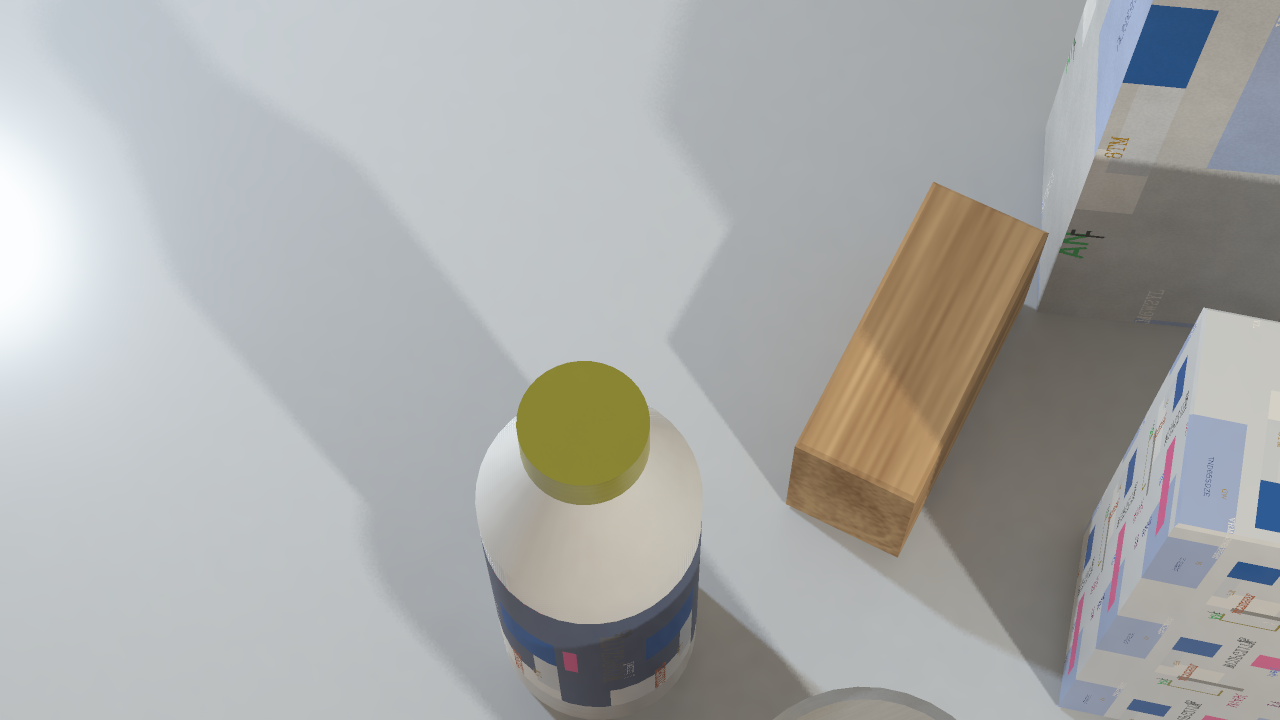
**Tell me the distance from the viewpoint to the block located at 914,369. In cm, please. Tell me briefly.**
Its depth is about 63.8 centimeters.

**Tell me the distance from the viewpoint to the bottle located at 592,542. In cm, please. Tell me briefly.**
Its depth is about 53.3 centimeters.

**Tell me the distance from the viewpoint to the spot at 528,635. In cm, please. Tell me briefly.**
Its depth is about 59.1 centimeters.

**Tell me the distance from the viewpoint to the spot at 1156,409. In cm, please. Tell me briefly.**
Its depth is about 57.0 centimeters.

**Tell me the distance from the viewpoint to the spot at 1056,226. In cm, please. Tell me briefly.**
Its depth is about 67.1 centimeters.

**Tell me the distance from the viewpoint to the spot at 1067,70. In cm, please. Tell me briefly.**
Its depth is about 68.2 centimeters.

